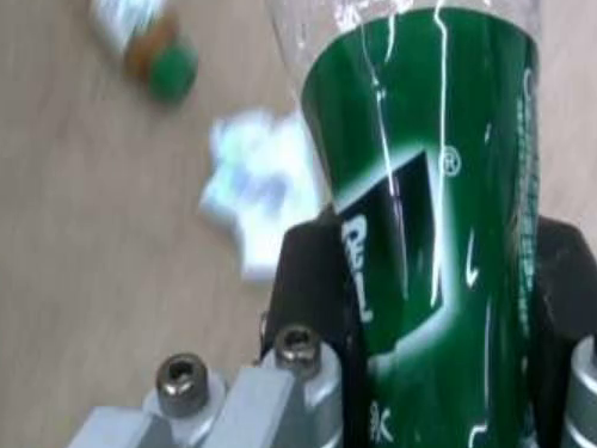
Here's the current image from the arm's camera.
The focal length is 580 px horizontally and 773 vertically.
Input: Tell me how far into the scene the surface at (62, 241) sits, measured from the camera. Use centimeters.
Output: 44.1 cm
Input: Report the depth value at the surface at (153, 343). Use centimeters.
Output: 43.1 cm
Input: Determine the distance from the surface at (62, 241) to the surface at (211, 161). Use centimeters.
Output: 12.3 cm
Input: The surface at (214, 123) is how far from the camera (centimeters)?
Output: 51.5 cm
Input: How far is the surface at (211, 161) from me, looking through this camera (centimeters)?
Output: 50.0 cm
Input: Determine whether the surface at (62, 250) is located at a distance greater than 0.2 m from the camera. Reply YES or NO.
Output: YES
